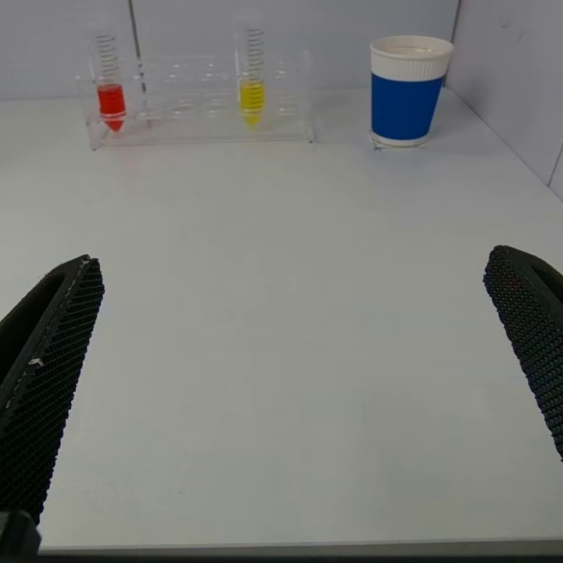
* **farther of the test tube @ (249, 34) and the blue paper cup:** the test tube
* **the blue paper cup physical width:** 2.5 inches
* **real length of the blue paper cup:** 4.3 inches
